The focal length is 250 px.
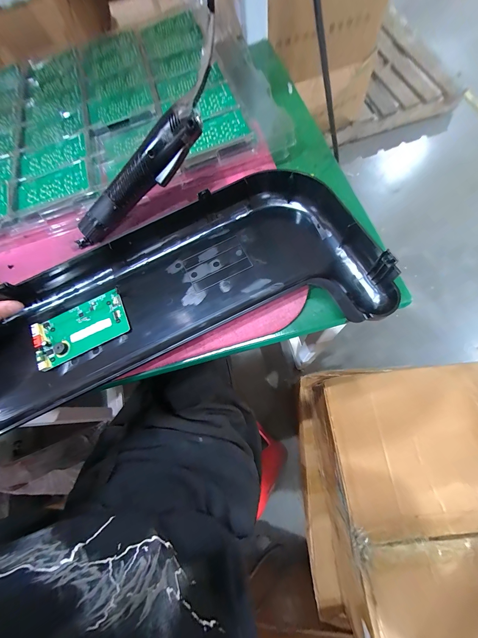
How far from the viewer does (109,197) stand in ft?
1.001

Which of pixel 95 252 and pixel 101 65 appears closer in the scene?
pixel 95 252

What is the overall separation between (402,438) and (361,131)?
1464 millimetres

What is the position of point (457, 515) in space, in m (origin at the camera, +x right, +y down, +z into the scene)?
(0.357, 0.320, 0.404)

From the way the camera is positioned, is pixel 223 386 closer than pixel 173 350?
No

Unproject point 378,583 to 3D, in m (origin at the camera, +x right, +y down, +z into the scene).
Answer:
(0.216, 0.409, 0.383)

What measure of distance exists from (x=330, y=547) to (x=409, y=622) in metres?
0.277

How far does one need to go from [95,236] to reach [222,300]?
20.0 centimetres

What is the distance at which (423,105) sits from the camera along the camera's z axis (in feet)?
4.049

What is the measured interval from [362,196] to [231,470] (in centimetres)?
129.9

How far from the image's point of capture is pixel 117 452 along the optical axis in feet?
1.320

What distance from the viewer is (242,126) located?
34.1 centimetres

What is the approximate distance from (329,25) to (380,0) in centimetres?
17.4

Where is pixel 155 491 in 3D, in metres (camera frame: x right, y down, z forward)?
(-0.119, 0.246, 0.354)

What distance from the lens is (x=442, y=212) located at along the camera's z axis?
3.837ft

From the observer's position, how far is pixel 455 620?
0.356 metres

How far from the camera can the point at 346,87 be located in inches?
40.89

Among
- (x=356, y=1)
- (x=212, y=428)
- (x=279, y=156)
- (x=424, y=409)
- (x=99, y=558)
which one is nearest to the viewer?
(x=99, y=558)

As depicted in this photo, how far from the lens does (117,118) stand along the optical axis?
0.405 meters

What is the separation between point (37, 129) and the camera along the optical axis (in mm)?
415

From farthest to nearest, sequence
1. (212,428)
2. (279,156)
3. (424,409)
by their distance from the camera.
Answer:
(424,409), (212,428), (279,156)

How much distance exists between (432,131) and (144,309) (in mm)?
1795

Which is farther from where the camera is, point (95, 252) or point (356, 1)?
point (356, 1)
